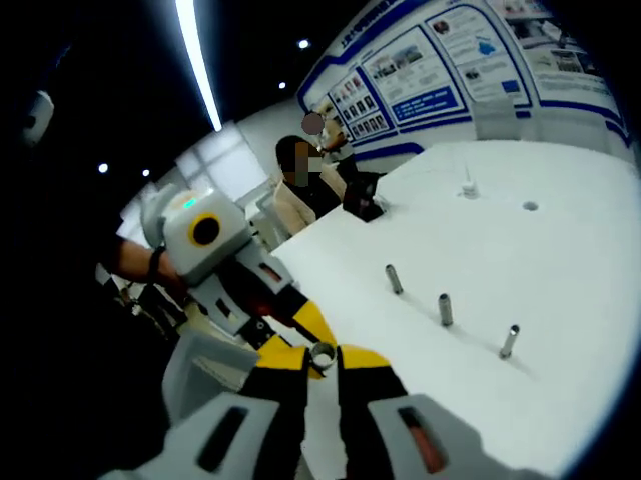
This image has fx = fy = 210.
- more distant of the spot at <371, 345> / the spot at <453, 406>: The spot at <371, 345>.
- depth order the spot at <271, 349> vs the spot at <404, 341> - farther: The spot at <404, 341>.
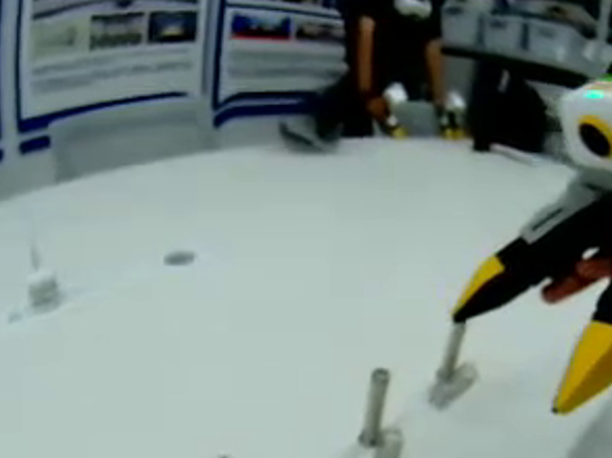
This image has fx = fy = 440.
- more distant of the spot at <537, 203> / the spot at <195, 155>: The spot at <195, 155>.
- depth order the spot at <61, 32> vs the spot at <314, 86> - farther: The spot at <314, 86>.
